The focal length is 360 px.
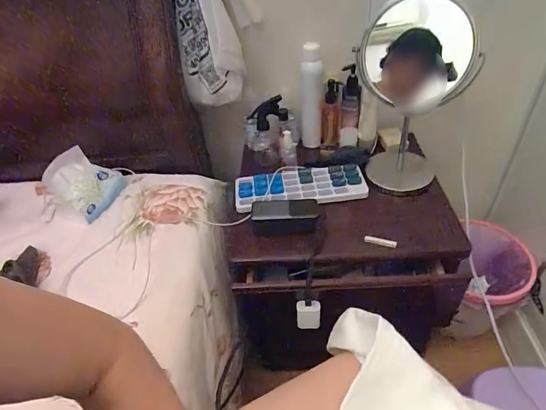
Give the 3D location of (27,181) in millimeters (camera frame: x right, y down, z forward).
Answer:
(-607, -58, 900)

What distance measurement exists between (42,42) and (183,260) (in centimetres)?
55.2

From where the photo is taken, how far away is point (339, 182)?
31.42 inches

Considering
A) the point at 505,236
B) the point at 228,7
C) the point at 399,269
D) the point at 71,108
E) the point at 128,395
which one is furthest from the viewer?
the point at 505,236

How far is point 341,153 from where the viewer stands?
85.6 centimetres

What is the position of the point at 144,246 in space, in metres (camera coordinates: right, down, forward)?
(-0.250, 0.080, 0.709)

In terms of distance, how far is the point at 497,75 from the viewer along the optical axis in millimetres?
1025

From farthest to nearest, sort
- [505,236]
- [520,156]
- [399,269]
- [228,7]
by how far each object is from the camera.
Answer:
[520,156], [505,236], [228,7], [399,269]

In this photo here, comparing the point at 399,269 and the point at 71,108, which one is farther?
the point at 71,108

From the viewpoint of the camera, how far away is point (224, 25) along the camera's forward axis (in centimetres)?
72.7

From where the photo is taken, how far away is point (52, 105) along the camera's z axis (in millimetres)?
828

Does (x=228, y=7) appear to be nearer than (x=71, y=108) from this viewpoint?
Yes

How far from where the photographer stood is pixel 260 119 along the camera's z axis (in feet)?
2.76

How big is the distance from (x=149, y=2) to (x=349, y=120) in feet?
1.70

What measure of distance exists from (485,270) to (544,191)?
45.0 centimetres

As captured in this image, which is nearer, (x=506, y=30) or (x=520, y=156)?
(x=506, y=30)

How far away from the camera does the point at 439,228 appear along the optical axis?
69.0 cm

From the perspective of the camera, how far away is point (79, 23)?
0.74 metres

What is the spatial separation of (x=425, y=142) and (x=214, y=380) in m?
1.05

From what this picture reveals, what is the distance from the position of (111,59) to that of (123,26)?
77 millimetres

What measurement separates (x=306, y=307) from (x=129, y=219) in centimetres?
40.5

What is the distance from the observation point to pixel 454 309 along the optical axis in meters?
0.72

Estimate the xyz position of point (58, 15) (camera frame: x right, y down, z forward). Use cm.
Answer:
(-43.1, -38.0, 73.2)
